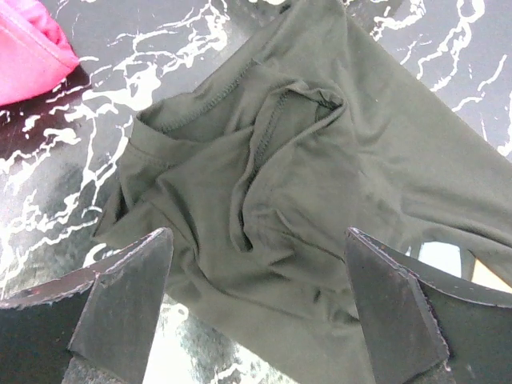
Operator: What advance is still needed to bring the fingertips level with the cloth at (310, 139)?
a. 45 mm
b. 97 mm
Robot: b
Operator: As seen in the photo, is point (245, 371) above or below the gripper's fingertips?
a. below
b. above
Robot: a
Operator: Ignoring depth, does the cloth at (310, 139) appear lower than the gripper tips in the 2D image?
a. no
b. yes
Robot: a
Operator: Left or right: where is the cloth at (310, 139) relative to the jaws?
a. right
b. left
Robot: a
